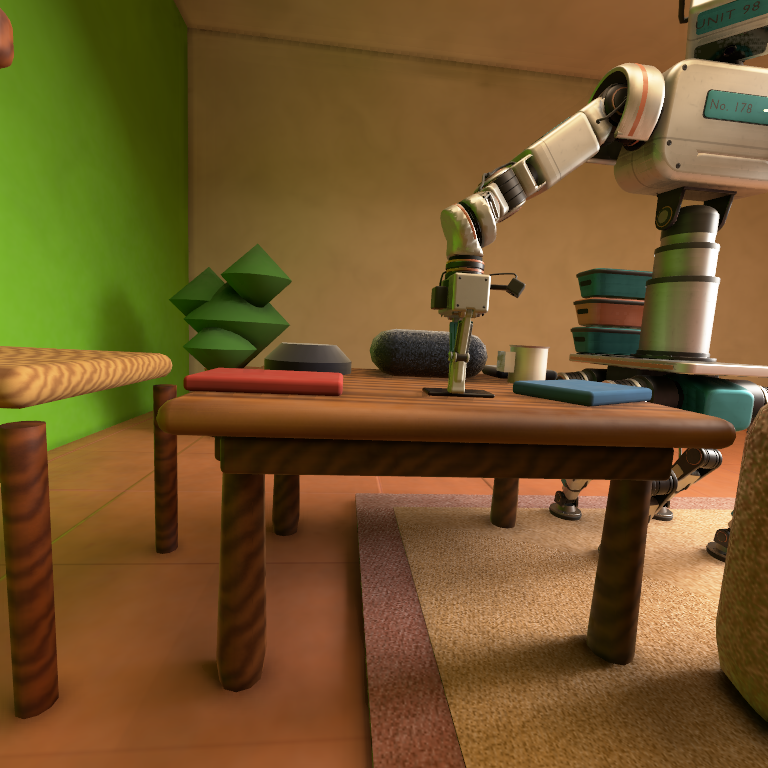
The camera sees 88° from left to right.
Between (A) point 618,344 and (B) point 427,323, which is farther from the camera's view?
(B) point 427,323

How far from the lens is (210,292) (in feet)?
6.86

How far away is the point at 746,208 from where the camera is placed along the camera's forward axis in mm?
3629

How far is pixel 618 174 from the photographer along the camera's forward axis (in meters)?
1.07

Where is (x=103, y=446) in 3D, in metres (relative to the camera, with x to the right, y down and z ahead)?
(-1.321, 0.294, 1.862)

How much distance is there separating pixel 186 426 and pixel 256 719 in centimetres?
45.7

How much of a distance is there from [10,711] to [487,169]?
388.4 centimetres

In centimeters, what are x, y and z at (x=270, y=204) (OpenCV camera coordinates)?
(-92.6, -146.5, 322.8)

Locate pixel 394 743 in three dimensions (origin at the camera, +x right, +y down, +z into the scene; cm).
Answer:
(1.4, 49.5, 54.5)

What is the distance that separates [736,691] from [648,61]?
4.21m

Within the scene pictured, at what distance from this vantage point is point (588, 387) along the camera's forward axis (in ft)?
2.34

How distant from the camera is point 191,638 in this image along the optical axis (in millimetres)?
739

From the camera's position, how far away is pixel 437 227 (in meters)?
3.38

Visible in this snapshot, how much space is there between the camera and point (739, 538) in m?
0.62

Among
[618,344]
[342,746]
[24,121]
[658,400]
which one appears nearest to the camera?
[342,746]

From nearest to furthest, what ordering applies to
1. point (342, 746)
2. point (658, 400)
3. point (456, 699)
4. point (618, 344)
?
point (342, 746)
point (456, 699)
point (658, 400)
point (618, 344)

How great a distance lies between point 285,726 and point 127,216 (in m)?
2.65

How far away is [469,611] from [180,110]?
3713 millimetres

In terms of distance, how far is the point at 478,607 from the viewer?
0.83m

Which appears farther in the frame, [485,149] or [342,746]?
[485,149]

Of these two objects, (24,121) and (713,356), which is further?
(713,356)

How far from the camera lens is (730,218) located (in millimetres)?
3625

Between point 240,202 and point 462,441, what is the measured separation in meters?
3.32
